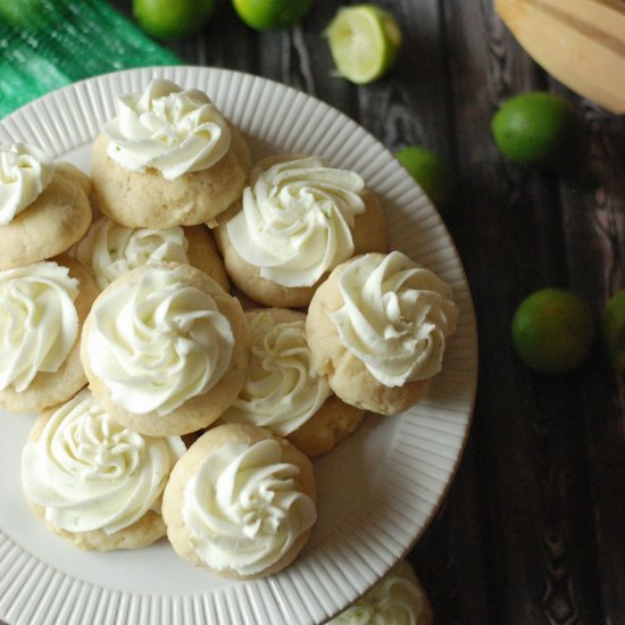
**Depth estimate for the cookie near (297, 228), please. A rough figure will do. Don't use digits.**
four hundred sixty-six millimetres

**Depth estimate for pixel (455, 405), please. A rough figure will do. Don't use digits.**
four hundred eighty millimetres

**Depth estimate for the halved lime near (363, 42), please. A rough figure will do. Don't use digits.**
six hundred nine millimetres

